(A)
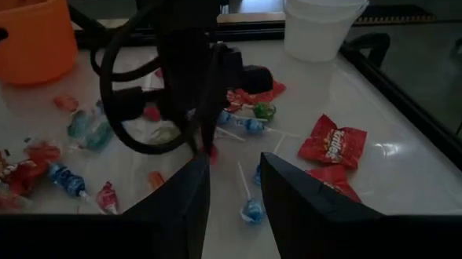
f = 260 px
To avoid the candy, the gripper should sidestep right.
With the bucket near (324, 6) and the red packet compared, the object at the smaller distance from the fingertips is the red packet.
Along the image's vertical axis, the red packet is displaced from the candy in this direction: up.
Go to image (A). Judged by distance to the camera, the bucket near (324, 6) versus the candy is farther.
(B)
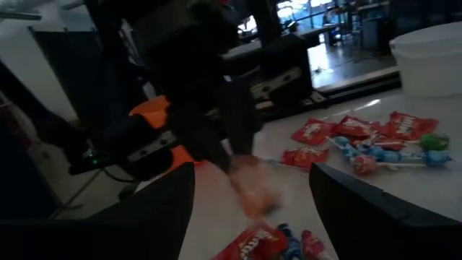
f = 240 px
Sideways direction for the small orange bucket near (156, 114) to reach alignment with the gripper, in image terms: right.
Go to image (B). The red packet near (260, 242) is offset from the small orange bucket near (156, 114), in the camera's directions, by 16.6 cm right, 14.5 cm down and 17.7 cm back.
